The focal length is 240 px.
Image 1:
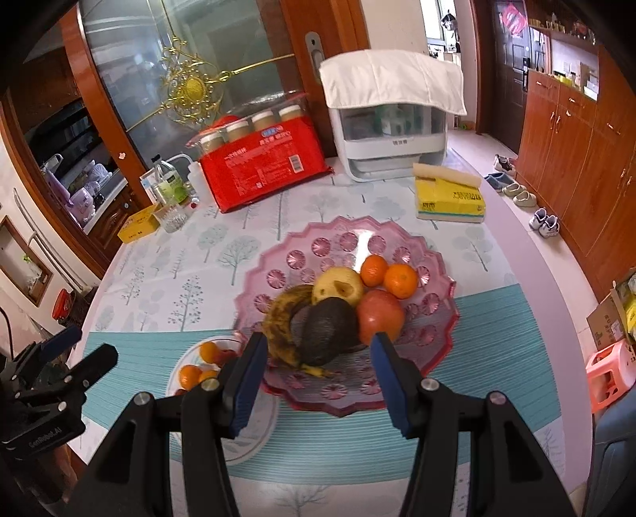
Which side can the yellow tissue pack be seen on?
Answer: right
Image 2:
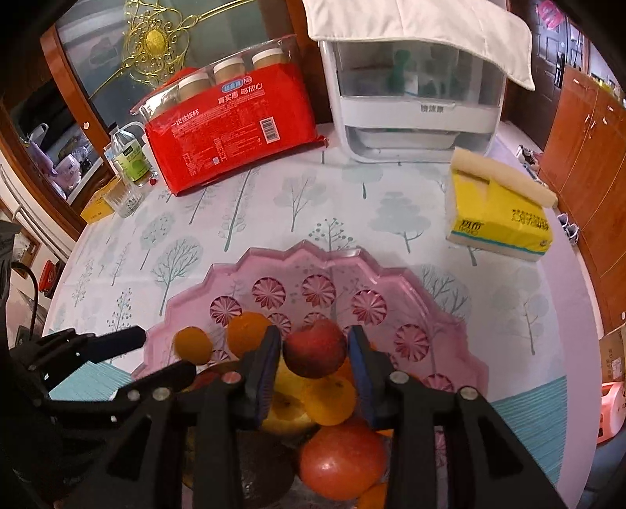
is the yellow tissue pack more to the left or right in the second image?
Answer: right
